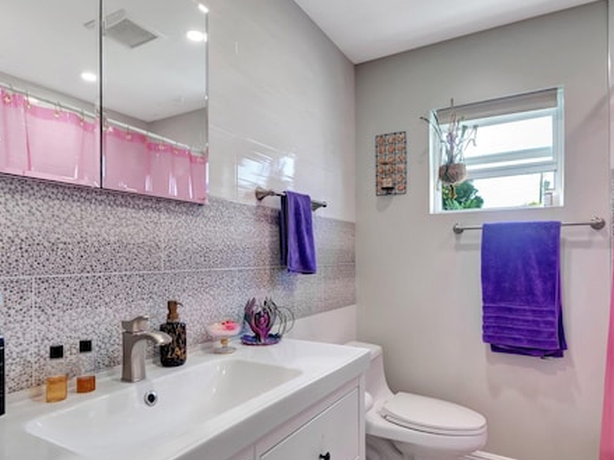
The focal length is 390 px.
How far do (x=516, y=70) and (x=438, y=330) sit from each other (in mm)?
1463

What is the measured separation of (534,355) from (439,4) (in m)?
1.81

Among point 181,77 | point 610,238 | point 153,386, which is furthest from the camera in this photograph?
point 610,238

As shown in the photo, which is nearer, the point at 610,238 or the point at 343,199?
the point at 610,238

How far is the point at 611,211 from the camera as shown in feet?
6.19

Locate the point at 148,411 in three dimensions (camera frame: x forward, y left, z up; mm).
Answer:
(950, 395, -455)

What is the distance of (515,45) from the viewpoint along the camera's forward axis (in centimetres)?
216

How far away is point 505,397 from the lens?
80.6 inches

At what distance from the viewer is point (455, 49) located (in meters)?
2.29

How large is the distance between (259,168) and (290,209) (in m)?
0.22

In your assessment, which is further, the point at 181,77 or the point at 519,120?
the point at 519,120

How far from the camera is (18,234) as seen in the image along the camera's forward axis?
0.87 meters

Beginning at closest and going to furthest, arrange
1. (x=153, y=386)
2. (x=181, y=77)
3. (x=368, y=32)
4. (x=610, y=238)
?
(x=153, y=386) → (x=181, y=77) → (x=610, y=238) → (x=368, y=32)

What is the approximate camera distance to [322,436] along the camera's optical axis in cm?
106

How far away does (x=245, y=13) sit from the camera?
1657mm

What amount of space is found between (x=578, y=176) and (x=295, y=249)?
57.1 inches

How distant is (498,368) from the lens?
207 cm

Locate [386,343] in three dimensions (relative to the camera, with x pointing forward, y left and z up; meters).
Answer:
(2.37, -0.48, -0.70)

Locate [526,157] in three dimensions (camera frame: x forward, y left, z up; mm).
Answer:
(2215, -1208, 394)

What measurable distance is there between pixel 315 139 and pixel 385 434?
1.52 m

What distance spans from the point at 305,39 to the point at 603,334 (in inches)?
81.1

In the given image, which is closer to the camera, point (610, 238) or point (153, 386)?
point (153, 386)

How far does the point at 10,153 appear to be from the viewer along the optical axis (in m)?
0.86
